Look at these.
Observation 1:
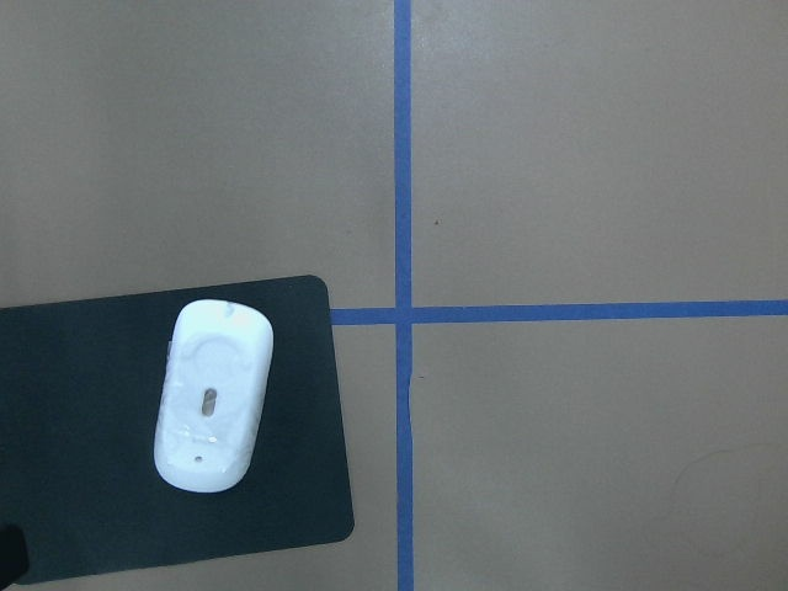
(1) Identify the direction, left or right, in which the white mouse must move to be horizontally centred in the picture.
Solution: right
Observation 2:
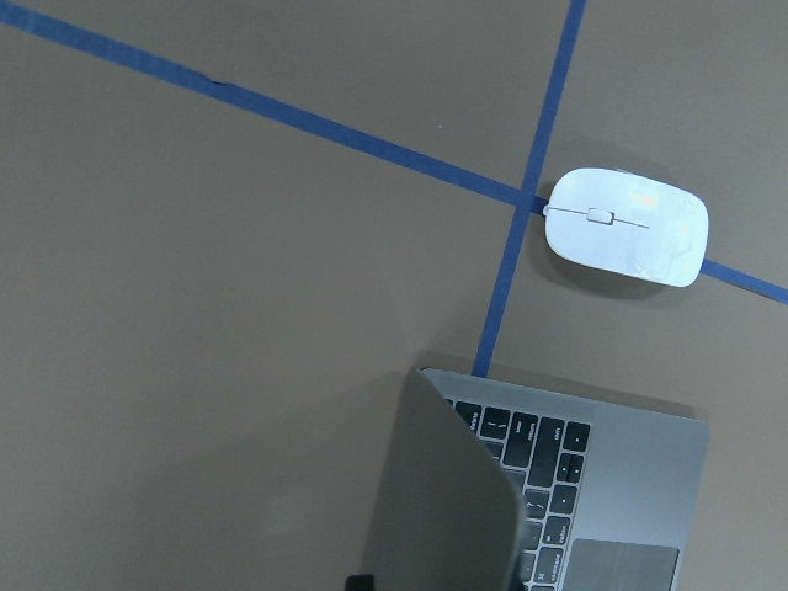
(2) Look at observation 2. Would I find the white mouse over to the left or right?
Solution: right
